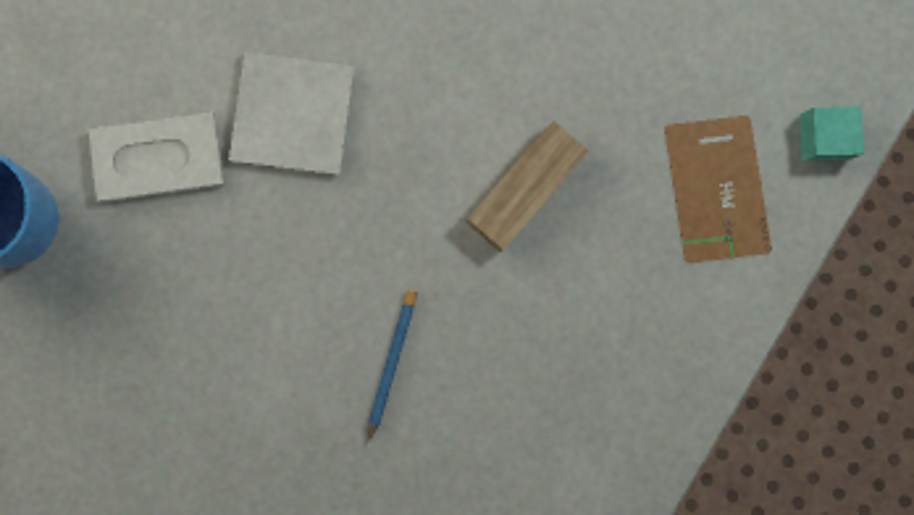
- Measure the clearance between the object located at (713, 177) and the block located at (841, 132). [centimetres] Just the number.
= 2.8
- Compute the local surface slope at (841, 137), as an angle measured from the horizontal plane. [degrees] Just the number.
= 0
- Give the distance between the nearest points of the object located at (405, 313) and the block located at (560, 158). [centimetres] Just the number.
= 5.2
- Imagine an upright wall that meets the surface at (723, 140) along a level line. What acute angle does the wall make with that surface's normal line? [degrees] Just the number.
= 0
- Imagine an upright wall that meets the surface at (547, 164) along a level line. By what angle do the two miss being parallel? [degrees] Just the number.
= 90
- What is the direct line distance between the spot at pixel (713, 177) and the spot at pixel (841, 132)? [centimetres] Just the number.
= 8.0
